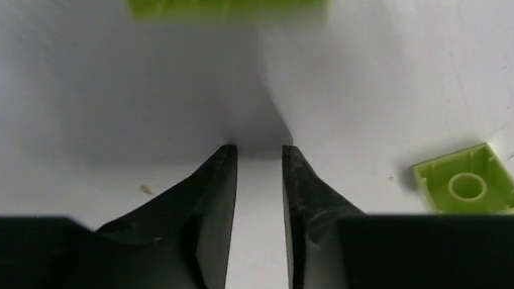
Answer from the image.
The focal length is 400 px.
(1) How far is the lime-green brick at (464, 181) from where the picture was taken?
A. 10cm B. 16cm
Solution: B. 16cm
(2) For the next grasp on the lime-green brick at (464, 181), shift left or shift right?
A. left B. right
Solution: B. right
